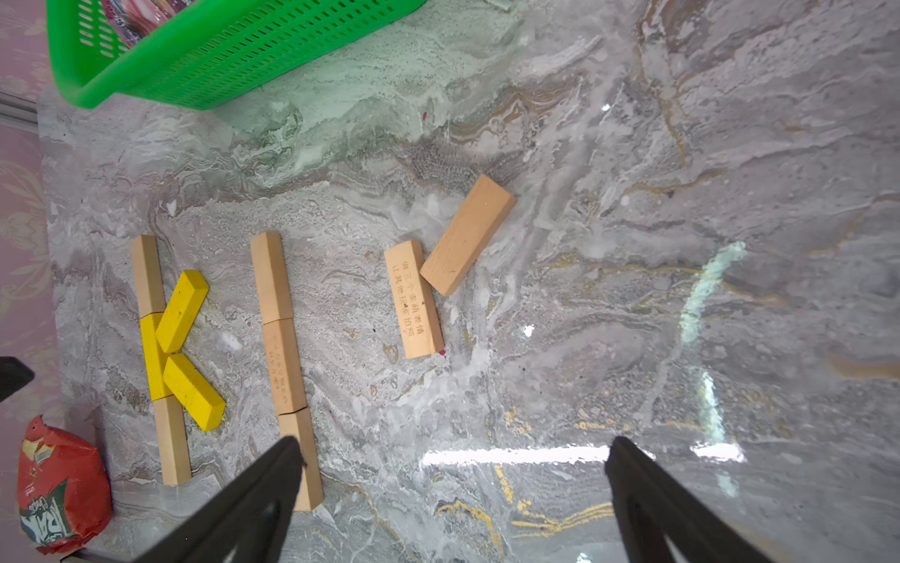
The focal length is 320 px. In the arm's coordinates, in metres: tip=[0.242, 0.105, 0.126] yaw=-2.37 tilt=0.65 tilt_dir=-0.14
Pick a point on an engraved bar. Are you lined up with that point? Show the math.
Engraved bar: at (413, 299)
Spot straight below the gripper: (529, 369)
Error right in the image ≈ -0.076 m
Error up in the image ≈ 0.041 m
Image right, in the arm's axes = (cos(yaw), sin(yaw)) = (cos(-2.37), sin(-2.37)) = (-0.717, -0.697)
Image up, in the arm's axes = (-sin(yaw), cos(yaw)) = (0.697, -0.717)
Move = error right × image right + error up × image up = -0.076 × (-0.717, -0.697) + 0.041 × (0.697, -0.717) = (0.083, 0.024) m
Target = tip + move = (0.242, 0.105) + (0.083, 0.024) = (0.325, 0.129) m
Distance to move = √(0.083² + 0.024²) = 0.086 m
Lined up (within 0.02 m)? 0.086 ≥ 0.02, so no
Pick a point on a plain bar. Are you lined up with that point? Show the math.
Plain bar: at (467, 235)
Spot straight below the gripper: (529, 369)
Error right in the image ≈ -0.036 m
Error up in the image ≈ 0.079 m
Image right, in the arm's axes = (cos(yaw), sin(yaw)) = (cos(-2.37), sin(-2.37)) = (-0.717, -0.697)
Image up, in the arm's axes = (-sin(yaw), cos(yaw)) = (0.697, -0.717)
Move = error right × image right + error up × image up = -0.036 × (-0.717, -0.697) + 0.079 × (0.697, -0.717) = (0.081, -0.032) m
Target = tip + move = (0.242, 0.105) + (0.081, -0.032) = (0.323, 0.073) m
Distance to move = √(0.081² + (-0.032)²) = 0.087 m
Lined up (within 0.02 m)? 0.087 ≥ 0.02, so no
